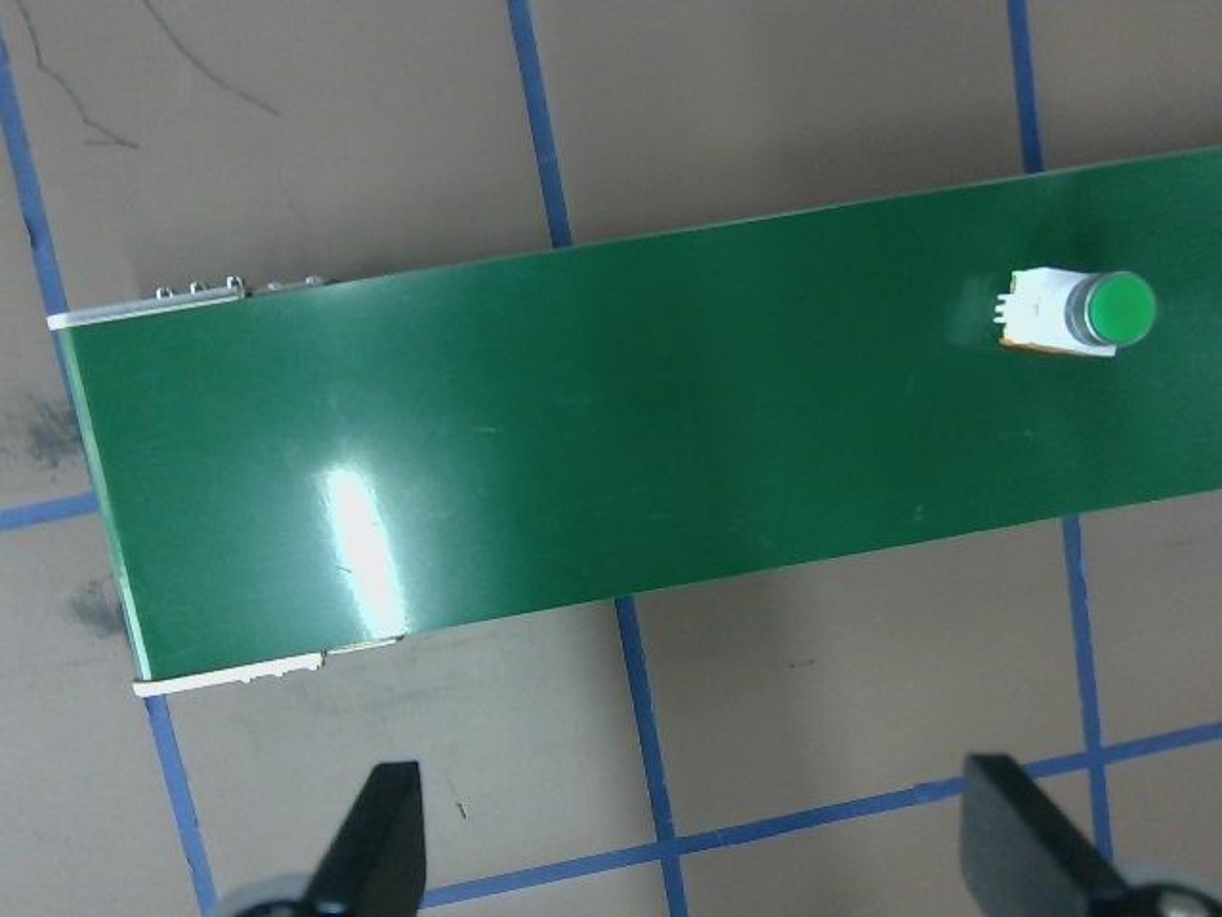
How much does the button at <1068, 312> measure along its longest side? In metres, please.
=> 0.062 metres
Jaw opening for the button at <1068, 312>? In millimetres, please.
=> 34 millimetres
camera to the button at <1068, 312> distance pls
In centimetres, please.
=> 35.3 centimetres
